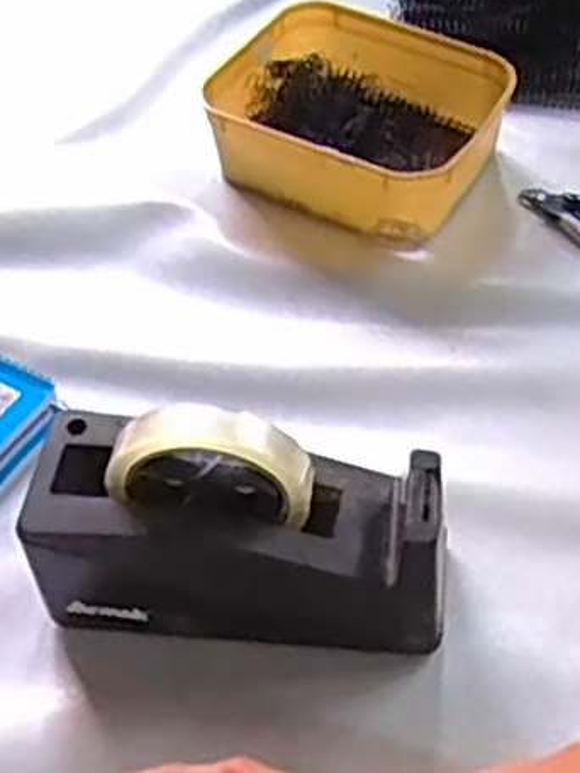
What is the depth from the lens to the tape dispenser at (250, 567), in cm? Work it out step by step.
Edges: (17, 516), (445, 551)
True span across the line of sight ≈ 21.1 cm
Span in the image = sqrt((445 - 17)^2 + (551 - 516)^2) = 429 px
Focal length ≈ 1110 px
Distance = focal length * true span / span in the image = 1110 * 21.1 / 429 = 54.6 cm
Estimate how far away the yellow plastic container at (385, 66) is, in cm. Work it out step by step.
Edges: (213, 71), (488, 163)
True span across the line of sight ≈ 21.1 cm
Span in the image = sqrt((488 - 213)^2 + (163 - 71)^2) = 290 px
Distance = focal length * true span / span in the image = 1110 * 21.1 / 290 = 80.8 cm
